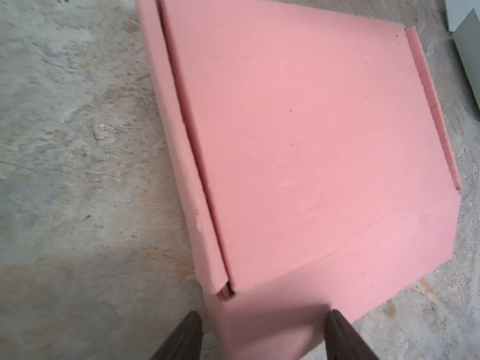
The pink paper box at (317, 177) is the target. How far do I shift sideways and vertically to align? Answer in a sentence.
The gripper is lined up with the pink paper box at (317, 177) once it moves 0.023 m right and 0.051 m up.
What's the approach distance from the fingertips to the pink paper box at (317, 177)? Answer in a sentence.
The remaining forward travel before the fingers are even with the pink paper box at (317, 177) is 0.023 m.
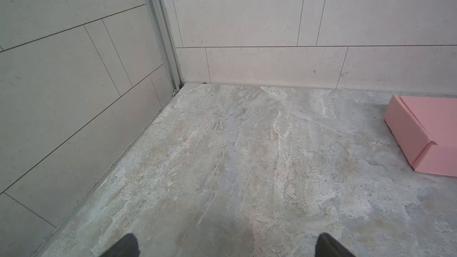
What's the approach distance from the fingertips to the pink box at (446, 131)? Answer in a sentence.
The remaining forward travel before the fingers are even with the pink box at (446, 131) is 0.138 m.
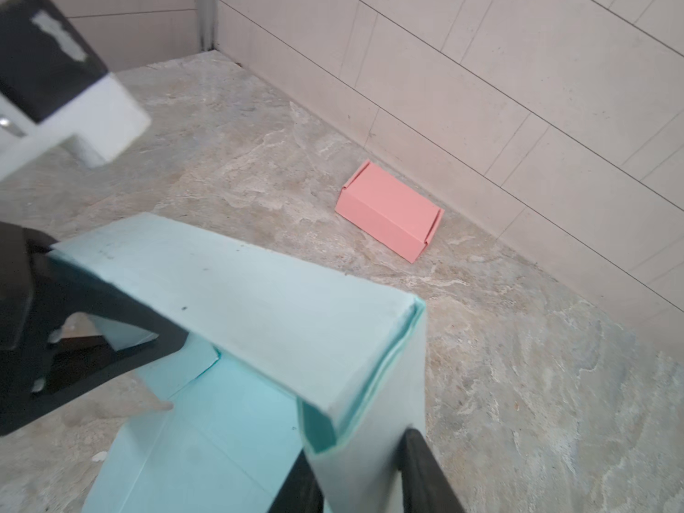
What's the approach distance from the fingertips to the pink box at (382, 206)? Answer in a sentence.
The remaining forward travel before the fingers are even with the pink box at (382, 206) is 0.407 m.
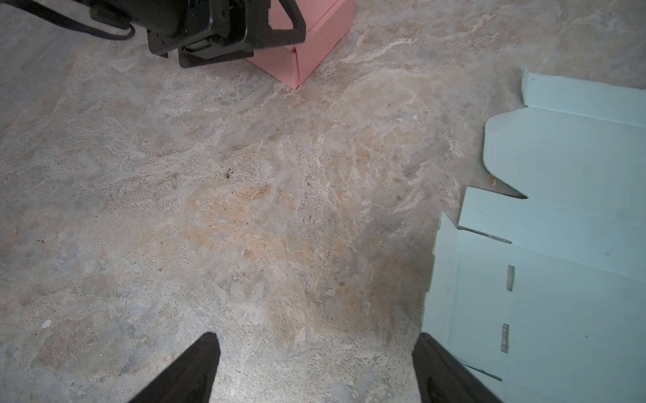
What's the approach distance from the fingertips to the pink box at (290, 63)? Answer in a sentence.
The remaining forward travel before the fingers are even with the pink box at (290, 63) is 0.228 m.
